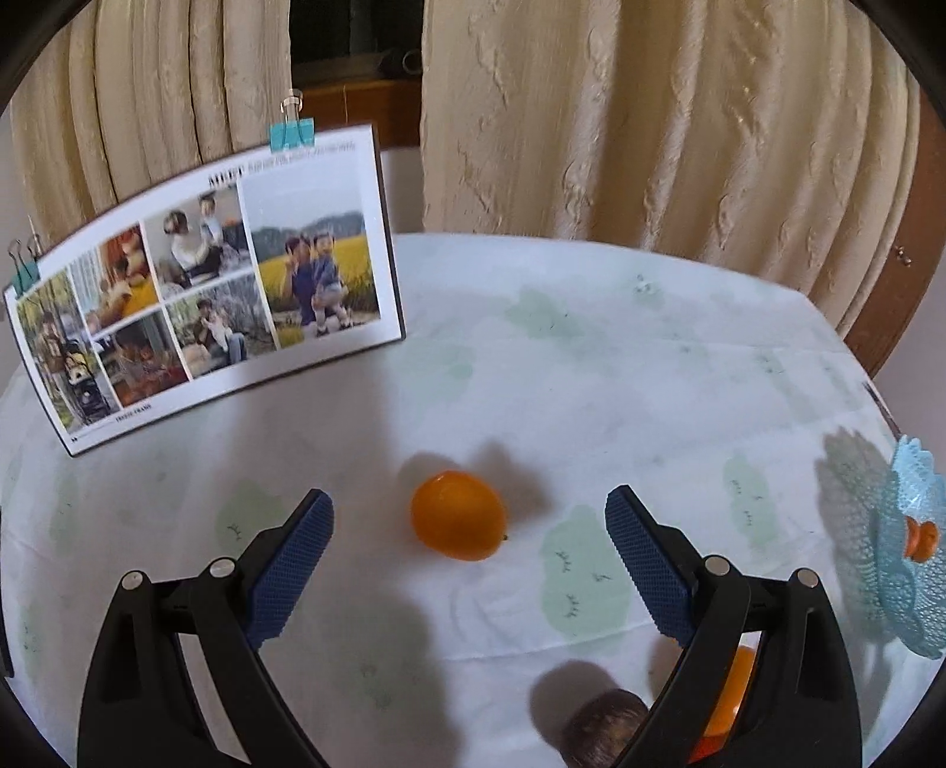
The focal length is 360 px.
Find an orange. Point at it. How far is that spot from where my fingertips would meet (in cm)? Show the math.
Where the fingertips would meet: pixel (468, 484), depth ≈ 13.1 cm
Orange: pixel (458, 516), depth ≈ 13.4 cm
Forward = object depth − fingertip depth = 13.4 − 13.1 = 0.3 cm
Right of the fingertips ≈ -0.4 cm
Down from the fingertips ≈ 1.4 cm
Distance = √(forward² + right² + down²) = √(0.3² + (-0.4)² + 1.4²) = 1.5 cm
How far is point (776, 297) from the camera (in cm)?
33.7
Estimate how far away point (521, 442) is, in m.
0.191
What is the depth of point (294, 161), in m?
0.154
